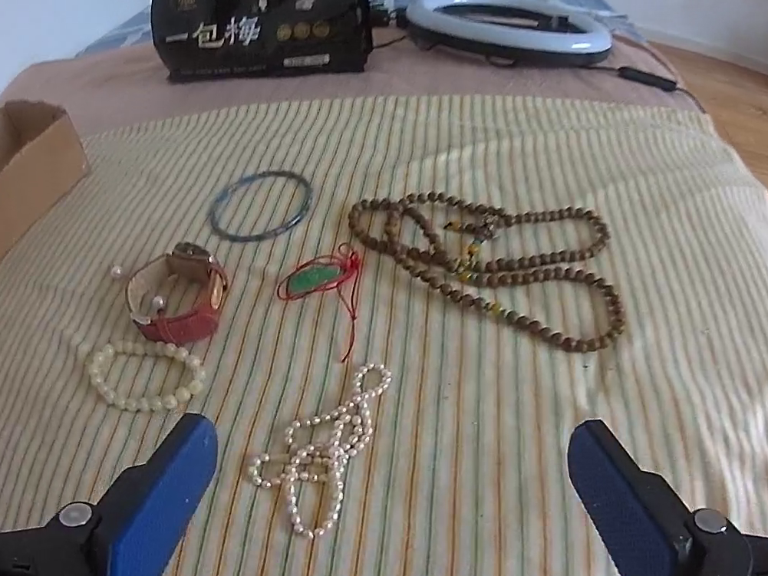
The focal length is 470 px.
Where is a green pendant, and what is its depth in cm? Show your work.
Location: (310, 277)
Edges: (286, 290), (336, 265)
Size in the image = sqrt((336 - 286)**2 + (290 - 265)**2) = 56 px
Actual size ~ 3.0 cm
Depth = focal length * actual size / size in the image = 470 * 3.0 / 56 = 25.2 cm
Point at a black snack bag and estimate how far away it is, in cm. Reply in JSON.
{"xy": [259, 7], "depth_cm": 40.4}
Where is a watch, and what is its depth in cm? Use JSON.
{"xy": [191, 263], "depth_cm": 25.0}
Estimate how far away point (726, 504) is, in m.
0.158
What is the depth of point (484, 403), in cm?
20.8
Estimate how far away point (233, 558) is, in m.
0.164
